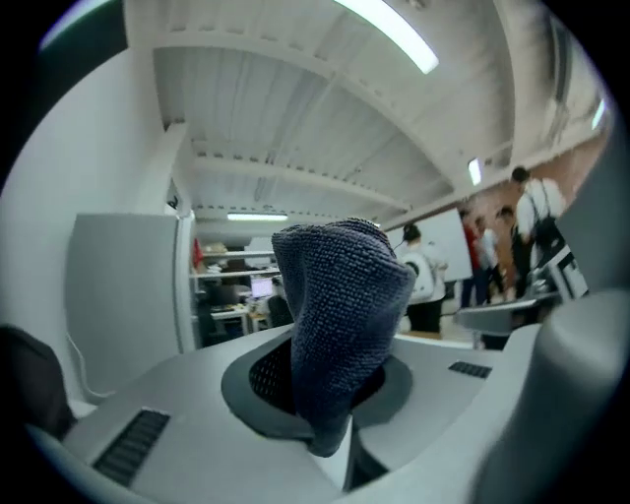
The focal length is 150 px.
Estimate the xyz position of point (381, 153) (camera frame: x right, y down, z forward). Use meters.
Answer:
(1.159, -1.595, 2.124)

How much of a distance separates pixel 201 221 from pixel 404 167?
4.529 metres

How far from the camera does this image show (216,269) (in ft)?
9.167

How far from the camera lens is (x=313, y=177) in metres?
2.468

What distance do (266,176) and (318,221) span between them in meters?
2.441

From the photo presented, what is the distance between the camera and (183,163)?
3.834 ft

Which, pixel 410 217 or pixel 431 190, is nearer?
pixel 431 190

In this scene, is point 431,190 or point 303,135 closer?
point 303,135

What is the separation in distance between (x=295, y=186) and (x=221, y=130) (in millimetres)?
1675

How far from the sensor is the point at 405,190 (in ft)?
11.400

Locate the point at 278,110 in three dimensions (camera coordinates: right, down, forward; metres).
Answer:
(-0.380, -1.511, 1.268)

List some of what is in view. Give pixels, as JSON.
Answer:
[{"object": "cloth", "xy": [340, 305]}]

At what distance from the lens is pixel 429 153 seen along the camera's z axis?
180.7 centimetres

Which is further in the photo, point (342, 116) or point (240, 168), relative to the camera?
point (240, 168)

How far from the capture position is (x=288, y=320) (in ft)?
5.405

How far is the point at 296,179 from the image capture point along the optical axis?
2319mm

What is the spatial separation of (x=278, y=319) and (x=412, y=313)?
4.982ft

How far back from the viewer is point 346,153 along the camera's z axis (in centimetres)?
209.1
